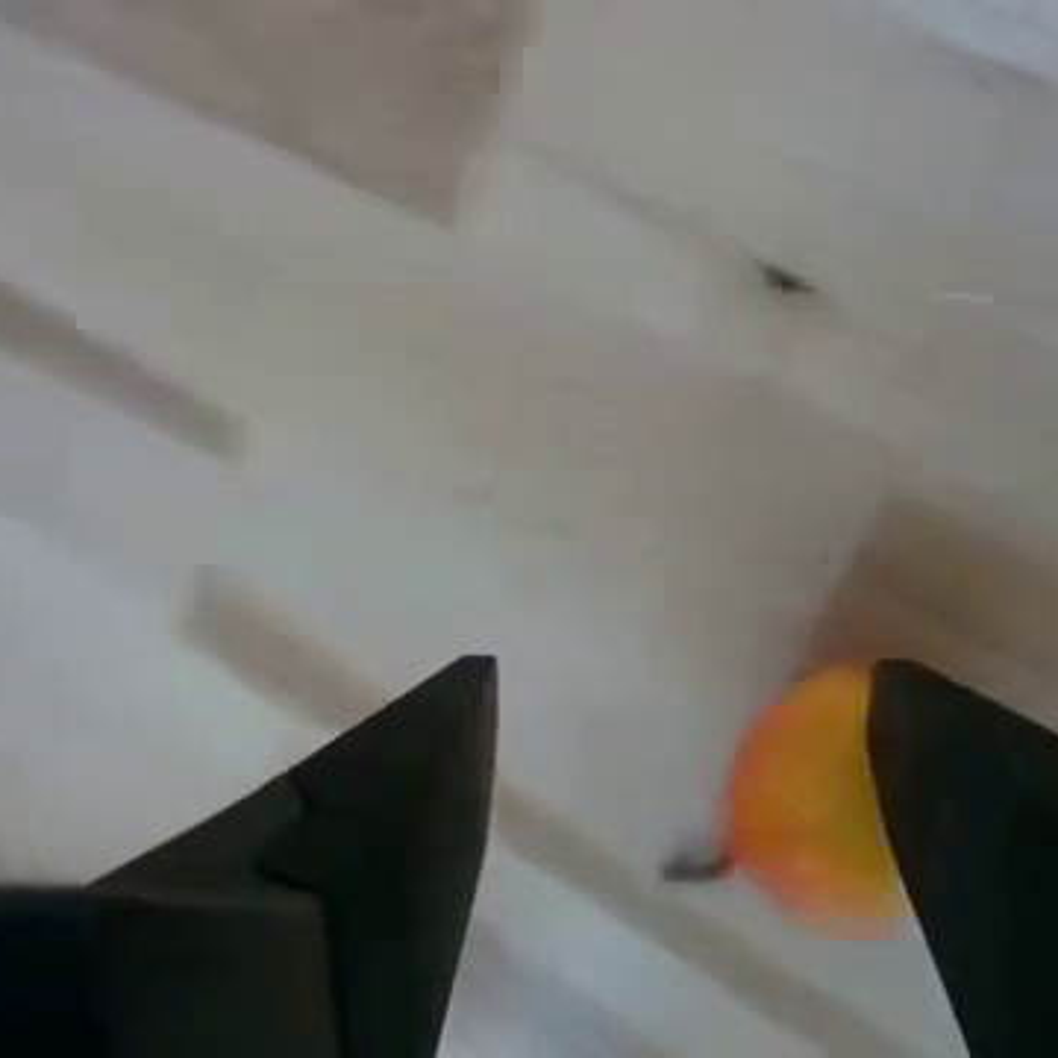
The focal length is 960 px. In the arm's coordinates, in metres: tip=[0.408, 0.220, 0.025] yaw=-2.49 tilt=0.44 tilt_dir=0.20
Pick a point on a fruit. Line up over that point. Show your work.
Fruit: at (809, 806)
Where the gripper would land: (754, 628)
Gap right in the image ≈ 0.013 m
Gap up in the image ≈ -0.015 m
Image right, in the arm's axes = (cos(yaw), sin(yaw)) = (cos(-2.49), sin(-2.49)) = (-0.795, -0.606)
Image up, in the arm's axes = (-sin(yaw), cos(yaw)) = (0.606, -0.795)
Move = gap right × image right + gap up × image up = 0.013 × (-0.795, -0.606) + (-0.015) × (0.606, -0.795) = (-0.019, 0.004) m
Goal = tip + move = (0.408, 0.220) + (-0.019, 0.004) = (0.389, 0.224) m
Length of the move = √((-0.019)² + 0.004²) = 0.019 m
Lined up already (within 0.02 m)? 0.019 < 0.02, so yes
